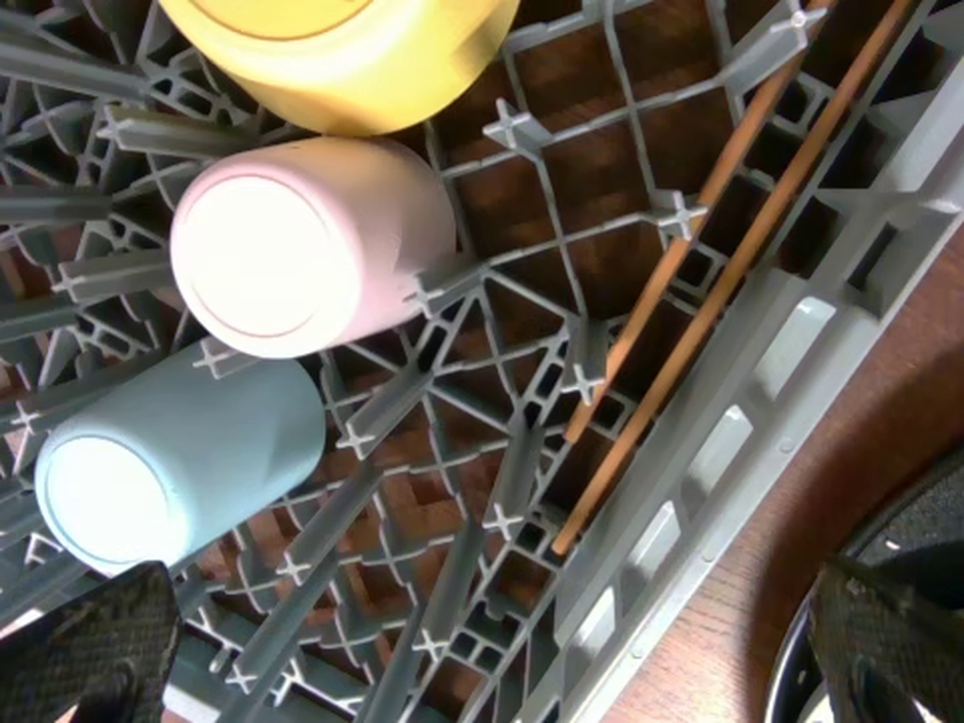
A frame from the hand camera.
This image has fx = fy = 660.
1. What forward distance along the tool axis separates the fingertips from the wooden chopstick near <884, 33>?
12.6 centimeters
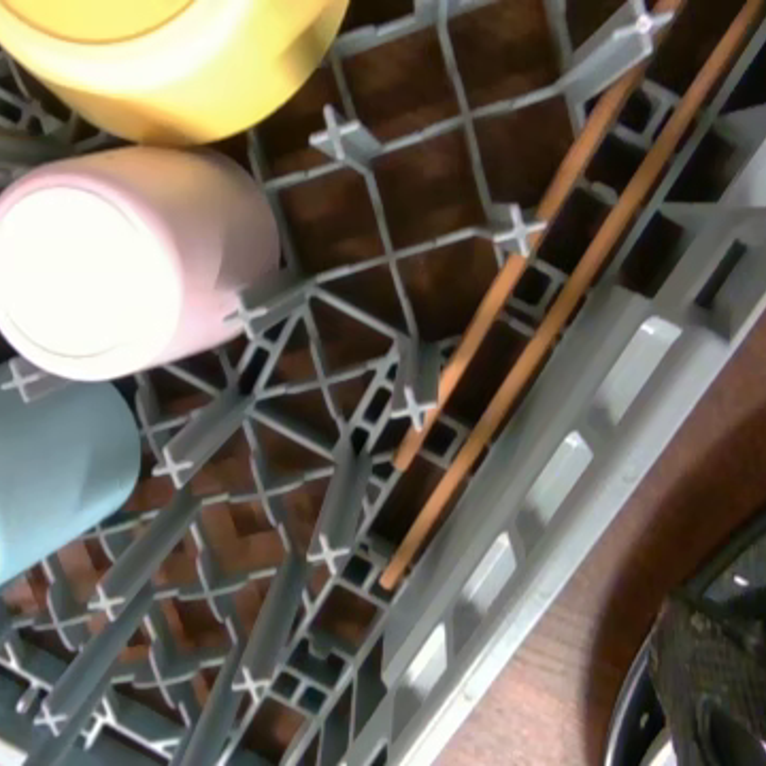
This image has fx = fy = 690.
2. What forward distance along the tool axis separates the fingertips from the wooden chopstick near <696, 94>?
12.6 centimeters
